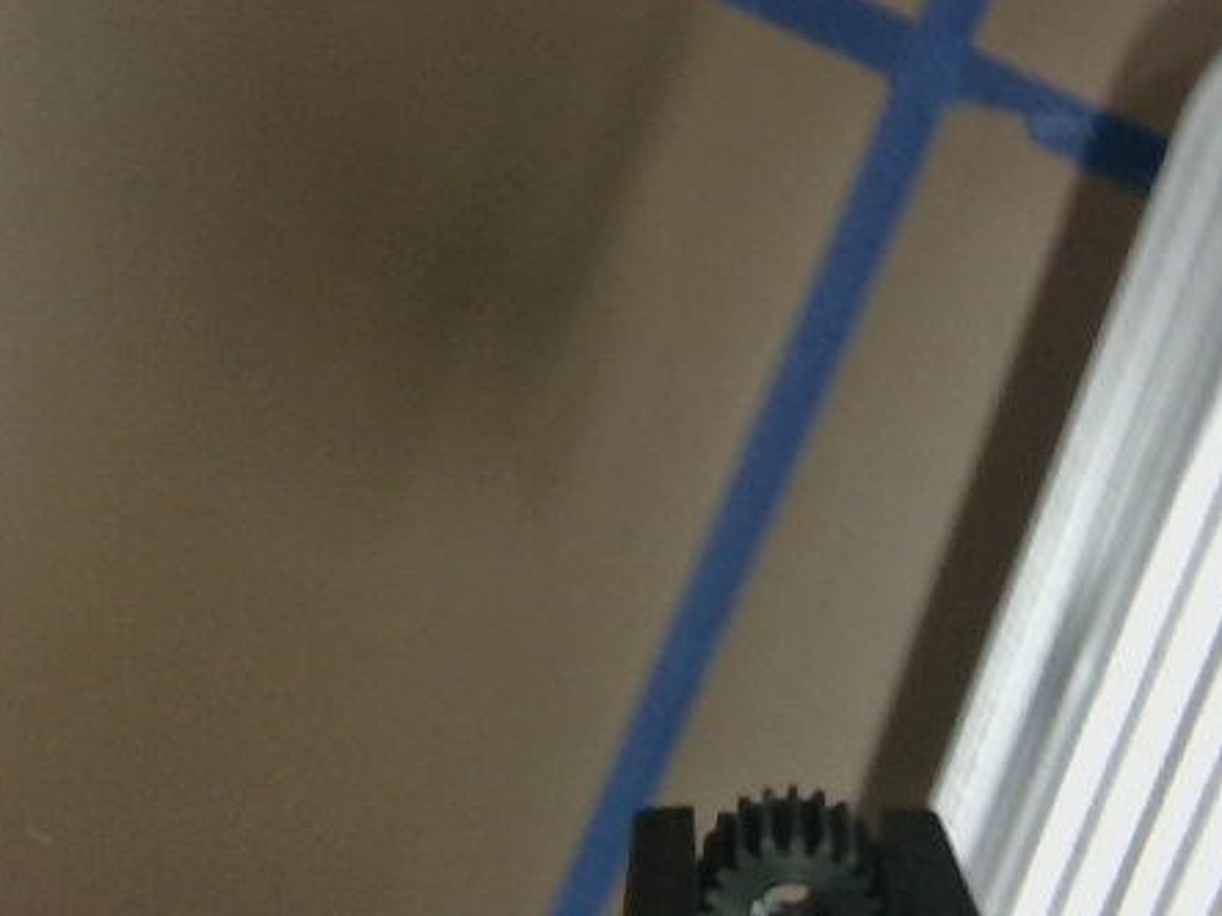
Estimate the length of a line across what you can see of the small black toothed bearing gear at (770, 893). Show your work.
Physical size ≈ 1.9 cm
Endpoints: (702, 893), (878, 893)
Size in the image = 878 − 702 = 176 px
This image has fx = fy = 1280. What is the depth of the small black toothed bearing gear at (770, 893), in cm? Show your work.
Depth = focal length × physical size ÷ size in the image = 1280 × 1.9 ÷ 176 = 13.8 cm
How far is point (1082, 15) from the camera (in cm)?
21.4
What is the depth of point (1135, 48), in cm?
21.6
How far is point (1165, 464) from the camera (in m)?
0.23
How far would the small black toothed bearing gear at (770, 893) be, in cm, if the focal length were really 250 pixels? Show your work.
Depth = focal length × physical size ÷ size in the image = 250 × 1.9 ÷ 176 = 2.7 cm
